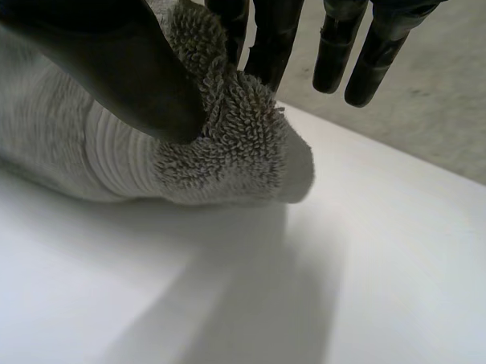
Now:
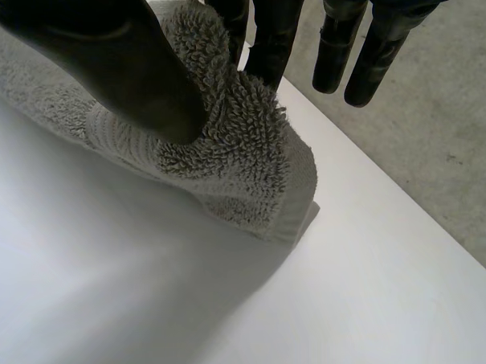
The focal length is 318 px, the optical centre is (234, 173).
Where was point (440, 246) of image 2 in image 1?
[445, 181]
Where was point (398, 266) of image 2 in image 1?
[416, 210]
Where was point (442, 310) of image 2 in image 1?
[483, 239]
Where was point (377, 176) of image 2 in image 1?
[352, 138]
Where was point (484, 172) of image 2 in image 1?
[453, 94]
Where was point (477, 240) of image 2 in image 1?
[476, 165]
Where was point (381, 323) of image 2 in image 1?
[430, 272]
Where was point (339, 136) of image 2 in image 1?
[300, 114]
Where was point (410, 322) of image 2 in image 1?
[460, 261]
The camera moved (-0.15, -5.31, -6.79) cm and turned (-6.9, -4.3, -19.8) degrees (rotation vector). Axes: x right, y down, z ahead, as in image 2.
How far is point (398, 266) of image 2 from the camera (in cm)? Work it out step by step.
In image 1: (416, 210)
Lens distortion: small
Corrected for the turn = (416, 210) rotated by (6.9, 4.3, 19.8) degrees = (427, 238)
Parallax in x = 427 - 398 = 29 px
Pixels from centre = 427 - 234 = 193 px
Depth = (focal length · move right - pixels from centre · move ahead) / parallax = (318 · (-0.15) - 193 · (-6.79)) / 29 = (-47.7 - (-1310.47)) / 29 = 1262.77 / 29 = 43.5 cm
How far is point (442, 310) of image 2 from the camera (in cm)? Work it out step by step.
In image 1: (483, 239)
Lens distortion: small
Corrected for the turn = (483, 239) rotated by (6.9, 4.3, 19.8) degrees = (481, 289)
Parallax in x = 481 - 442 = 39 px
Pixels from centre = 481 - 234 = 247 px
Depth = (focal length · move right - pixels from centre · move ahead) / parallax = (318 · (-0.15) - 247 · (-6.79)) / 39 = (-47.7 - (-1677.13)) / 39 = 1629.43 / 39 = 41.8 cm
